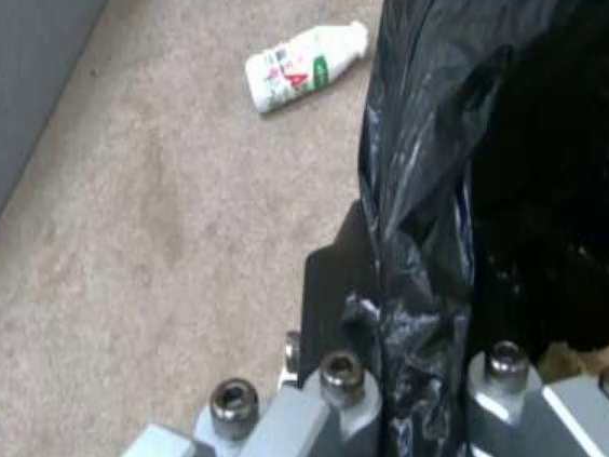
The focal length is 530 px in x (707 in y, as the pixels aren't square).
Of point column 106, row 61 and point column 61, row 453, the one in front from the camera's view is point column 61, row 453.
The distance from the camera to point column 368, row 3 is seventy centimetres.
Point column 198, row 42 is at a depth of seventy-two centimetres.
For point column 229, row 164 versus point column 29, row 438, closer to the camera is point column 29, row 438.
By my estimate, point column 349, row 21 is sixty-nine centimetres from the camera.
As the crow flies, point column 229, row 164 to point column 29, row 438 is twenty-nine centimetres.
